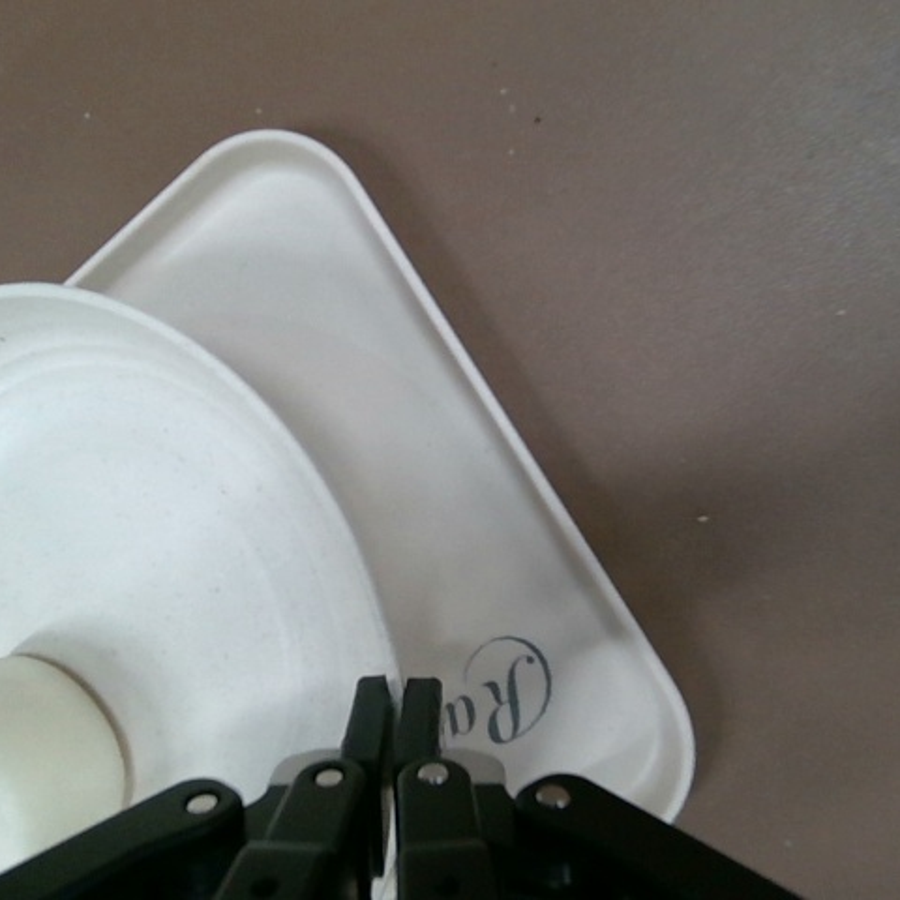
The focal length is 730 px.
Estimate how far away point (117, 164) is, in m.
0.225
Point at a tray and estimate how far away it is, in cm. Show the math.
Pixel: (405, 450)
Opposite edges: (175, 182), (682, 807)
Apparent size = √((682 - 175)² + (807 - 182)²) = 805 px
True size ≈ 21.8 cm
Depth = focal length · true size / apparent size = 730 · 21.8 / 805 = 19.8 cm
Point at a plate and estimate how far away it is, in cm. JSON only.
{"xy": [68, 488], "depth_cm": 18.9}
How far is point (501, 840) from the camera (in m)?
0.107
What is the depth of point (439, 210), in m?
0.197
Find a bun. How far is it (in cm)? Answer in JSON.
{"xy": [2, 762], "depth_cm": 17.8}
